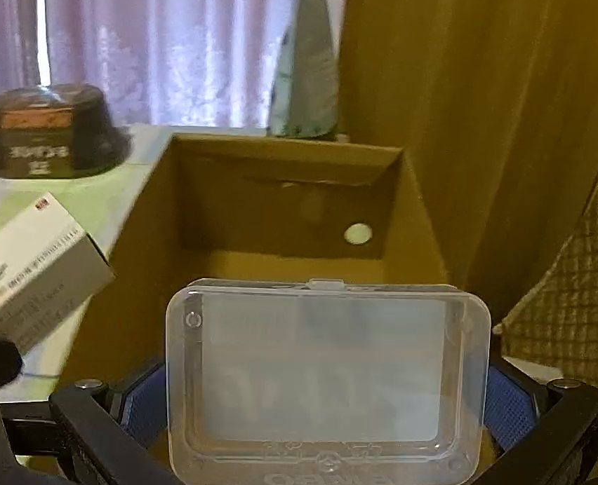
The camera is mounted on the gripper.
<question>Would point (300, 415) be more than 20 centimeters from the camera in this shot? Return a boolean.</question>
<answer>false</answer>
<question>Give the depth of point (1, 120) relative to the camera. Answer in centimeters.</question>
<answer>57.6 centimeters</answer>
<question>Give me the range from the camera to point (340, 208). Answer in centimeters.</question>
<answer>49.2 centimeters</answer>
